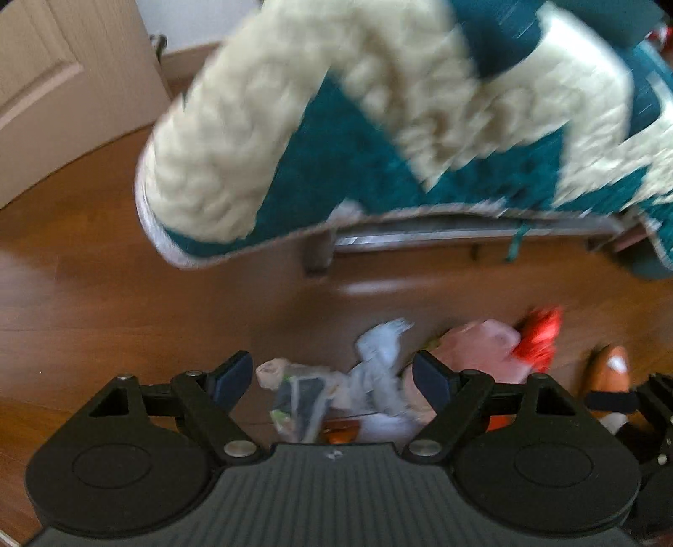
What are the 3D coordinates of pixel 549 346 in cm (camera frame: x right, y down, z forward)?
(30.7, 9.1, 36.4)

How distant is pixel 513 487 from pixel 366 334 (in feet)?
1.25

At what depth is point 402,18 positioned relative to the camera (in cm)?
8.4

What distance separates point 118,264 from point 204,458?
49.7cm

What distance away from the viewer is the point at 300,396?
1.279ft

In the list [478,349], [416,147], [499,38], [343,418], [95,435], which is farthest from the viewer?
[343,418]

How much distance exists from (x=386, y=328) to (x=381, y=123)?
31.8 centimetres

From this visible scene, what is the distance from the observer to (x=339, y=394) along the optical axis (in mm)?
402

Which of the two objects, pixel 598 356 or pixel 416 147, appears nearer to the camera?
pixel 416 147

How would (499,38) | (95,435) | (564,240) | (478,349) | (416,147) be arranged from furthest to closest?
(564,240), (478,349), (416,147), (499,38), (95,435)

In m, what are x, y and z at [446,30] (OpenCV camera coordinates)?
(0.044, -0.097, 0.087)

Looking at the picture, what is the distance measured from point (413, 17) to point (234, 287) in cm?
40.1

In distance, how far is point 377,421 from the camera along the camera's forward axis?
39.9 cm

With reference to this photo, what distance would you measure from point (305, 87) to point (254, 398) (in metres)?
0.38

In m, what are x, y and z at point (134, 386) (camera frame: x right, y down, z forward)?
(-0.061, 0.032, 0.081)

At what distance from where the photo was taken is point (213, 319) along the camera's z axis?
420 mm

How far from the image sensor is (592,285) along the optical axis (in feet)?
1.56

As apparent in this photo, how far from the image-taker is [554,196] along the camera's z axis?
20.4 centimetres

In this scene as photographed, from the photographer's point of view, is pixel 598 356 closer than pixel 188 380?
No

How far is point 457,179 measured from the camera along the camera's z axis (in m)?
0.20

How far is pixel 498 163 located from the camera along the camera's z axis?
0.570ft

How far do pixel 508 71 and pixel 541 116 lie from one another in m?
0.04

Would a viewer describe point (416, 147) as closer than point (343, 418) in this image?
Yes
